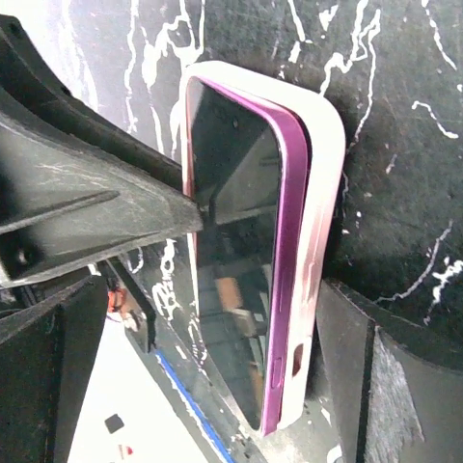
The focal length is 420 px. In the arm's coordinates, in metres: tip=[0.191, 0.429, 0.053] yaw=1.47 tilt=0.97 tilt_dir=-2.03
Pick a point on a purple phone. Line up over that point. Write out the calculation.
Purple phone: at (246, 164)
Where the gripper would land: (237, 272)
Gap right in the picture: about 0.005 m
Gap up in the picture: about 0.045 m
Picture right, in the arm's axes = (cos(yaw), sin(yaw)) = (cos(1.47), sin(1.47)) = (0.101, 0.995)
Picture up, in the arm's axes = (-sin(yaw), cos(yaw)) = (-0.995, 0.101)
Move = gap right * picture right + gap up * picture up = 0.005 * (0.101, 0.995) + 0.045 * (-0.995, 0.101) = (-0.044, 0.010) m
New position = tip + move = (0.191, 0.429) + (-0.044, 0.010) = (0.147, 0.439) m
Distance to move = sqrt((-0.044)^2 + 0.010^2) = 0.045 m
Lined up to begin with (within 0.02 m)? 0.045 >= 0.02, so no
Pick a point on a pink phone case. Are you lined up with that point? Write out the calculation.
Pink phone case: at (285, 125)
Where the gripper would land: (237, 272)
Gap right in the picture: about 0.019 m
Gap up in the picture: about 0.061 m
Picture right, in the arm's axes = (cos(yaw), sin(yaw)) = (cos(1.47), sin(1.47)) = (0.101, 0.995)
Picture up, in the arm's axes = (-sin(yaw), cos(yaw)) = (-0.995, 0.101)
Move = gap right * picture right + gap up * picture up = 0.019 * (0.101, 0.995) + 0.061 * (-0.995, 0.101) = (-0.059, 0.025) m
New position = tip + move = (0.191, 0.429) + (-0.059, 0.025) = (0.132, 0.454) m
Distance to move = sqrt((-0.059)^2 + 0.025^2) = 0.064 m
Lined up (within 0.02 m)? 0.064 >= 0.02, so no
